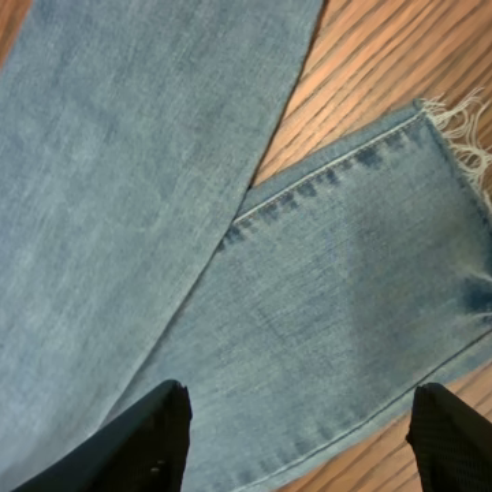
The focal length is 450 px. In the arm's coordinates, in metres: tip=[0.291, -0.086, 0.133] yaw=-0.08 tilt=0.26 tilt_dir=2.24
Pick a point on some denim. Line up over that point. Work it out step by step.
Denim: pixel (317, 286)
Going straight down, the gripper lands at: (350, 248)
Offset right in the image ≈ -0.017 m
Offset up in the image ≈ -0.022 m
Image right, in the arm's axes = (cos(yaw), sin(yaw)) = (cos(-0.08), sin(-0.08)) = (0.997, -0.080)
Image up, in the arm's axes = (-sin(yaw), cos(yaw)) = (0.080, 0.997)
Move = offset right × image right + offset up × image up = -0.017 × (0.997, -0.080) + (-0.022) × (0.080, 0.997) = (-0.019, -0.021) m
New position = tip + move = (0.291, -0.086) + (-0.019, -0.021) = (0.272, -0.107) m
Distance to move = √((-0.019)² + (-0.021)²) = 0.028 m
Lined up already (within 0.02 m)? 0.028 ≥ 0.02, so no
